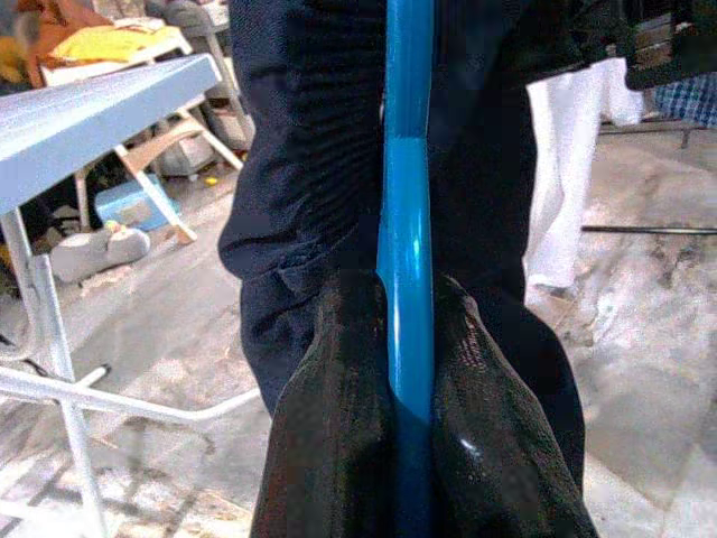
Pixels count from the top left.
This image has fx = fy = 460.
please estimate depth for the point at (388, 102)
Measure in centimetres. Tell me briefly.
The point at (388, 102) lies at roughly 8.5cm from the camera.
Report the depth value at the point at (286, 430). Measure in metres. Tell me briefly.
In camera coordinates, the point at (286, 430) has a depth of 0.060m.
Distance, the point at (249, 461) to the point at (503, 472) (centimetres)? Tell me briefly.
The real-world distance between the point at (249, 461) and the point at (503, 472) is approximately 99.3cm.
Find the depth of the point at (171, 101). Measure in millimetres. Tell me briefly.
The range from the camera to the point at (171, 101) is 618mm.
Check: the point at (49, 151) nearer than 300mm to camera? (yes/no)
No.
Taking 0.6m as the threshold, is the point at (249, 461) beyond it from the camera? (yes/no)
Yes.
